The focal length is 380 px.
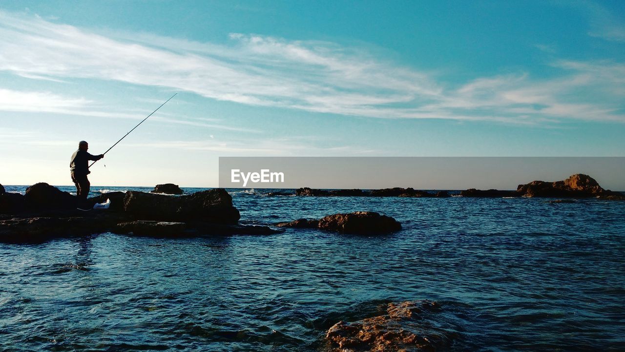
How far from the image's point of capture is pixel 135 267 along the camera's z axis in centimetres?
923

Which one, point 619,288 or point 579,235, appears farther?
point 579,235

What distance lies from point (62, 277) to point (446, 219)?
74.6ft

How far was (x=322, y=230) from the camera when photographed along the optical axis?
62.8 ft

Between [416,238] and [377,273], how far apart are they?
7655 mm

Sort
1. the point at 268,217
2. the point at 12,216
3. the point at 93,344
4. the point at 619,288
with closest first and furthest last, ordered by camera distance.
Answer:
the point at 93,344, the point at 619,288, the point at 12,216, the point at 268,217

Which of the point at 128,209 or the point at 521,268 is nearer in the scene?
the point at 521,268

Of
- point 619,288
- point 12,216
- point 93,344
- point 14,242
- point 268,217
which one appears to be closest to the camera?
point 93,344

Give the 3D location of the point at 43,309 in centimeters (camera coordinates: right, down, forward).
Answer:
(-429, 214, 601)

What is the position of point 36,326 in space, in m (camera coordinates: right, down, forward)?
(-3.92, 2.14, 5.34)

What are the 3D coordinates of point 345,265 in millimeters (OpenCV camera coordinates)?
(927, 2490, 10430)

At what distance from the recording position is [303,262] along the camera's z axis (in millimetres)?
10805

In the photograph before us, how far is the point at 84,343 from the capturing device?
486 cm

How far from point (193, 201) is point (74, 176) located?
502cm

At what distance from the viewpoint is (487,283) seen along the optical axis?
866 cm

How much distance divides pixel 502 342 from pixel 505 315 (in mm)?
1329

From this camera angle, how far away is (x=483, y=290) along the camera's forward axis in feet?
26.4

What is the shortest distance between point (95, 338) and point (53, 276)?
13.6 ft

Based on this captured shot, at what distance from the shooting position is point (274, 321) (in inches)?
231

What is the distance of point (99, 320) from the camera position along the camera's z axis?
5652mm

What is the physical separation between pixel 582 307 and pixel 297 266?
6282 mm

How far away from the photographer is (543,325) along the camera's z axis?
594cm

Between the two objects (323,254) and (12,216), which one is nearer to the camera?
(323,254)
